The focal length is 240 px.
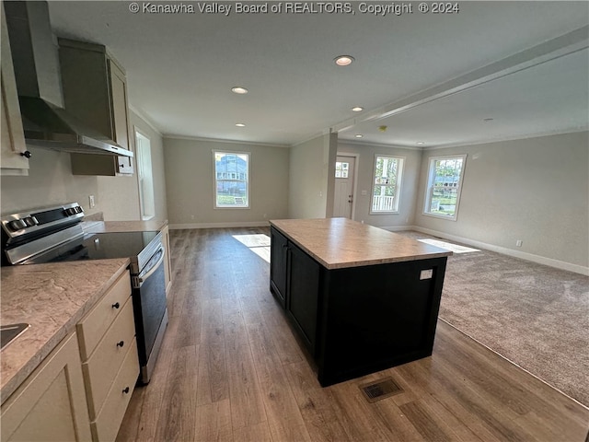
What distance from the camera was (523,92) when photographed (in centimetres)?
263

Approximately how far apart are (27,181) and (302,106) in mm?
2909

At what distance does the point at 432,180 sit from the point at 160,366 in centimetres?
731

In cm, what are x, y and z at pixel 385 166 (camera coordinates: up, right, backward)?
(154, 255, -679)

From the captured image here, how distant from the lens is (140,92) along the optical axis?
297 centimetres

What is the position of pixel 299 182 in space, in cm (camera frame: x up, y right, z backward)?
(99, 13, -626)

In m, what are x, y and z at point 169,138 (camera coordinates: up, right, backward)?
(2.03, -3.07, -5.95)

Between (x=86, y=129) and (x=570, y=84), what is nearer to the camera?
(x=86, y=129)

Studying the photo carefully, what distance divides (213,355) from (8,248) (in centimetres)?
142

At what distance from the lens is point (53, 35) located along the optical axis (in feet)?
5.88

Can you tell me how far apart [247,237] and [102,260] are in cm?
434

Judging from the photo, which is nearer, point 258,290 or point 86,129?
point 86,129

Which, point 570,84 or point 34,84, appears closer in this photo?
point 34,84

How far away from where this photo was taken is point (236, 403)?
5.00 ft

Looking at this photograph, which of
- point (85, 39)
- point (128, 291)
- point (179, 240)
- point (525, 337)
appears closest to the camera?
point (128, 291)

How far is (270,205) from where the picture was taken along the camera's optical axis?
709 cm

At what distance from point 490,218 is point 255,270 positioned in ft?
17.2

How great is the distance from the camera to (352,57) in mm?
2021

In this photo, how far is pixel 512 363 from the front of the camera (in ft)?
6.31

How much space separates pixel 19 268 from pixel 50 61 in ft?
4.49

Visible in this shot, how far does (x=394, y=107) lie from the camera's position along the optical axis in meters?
3.12

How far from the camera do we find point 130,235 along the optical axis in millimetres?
1978

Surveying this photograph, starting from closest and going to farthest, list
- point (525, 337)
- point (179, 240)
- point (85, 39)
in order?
1. point (85, 39)
2. point (525, 337)
3. point (179, 240)
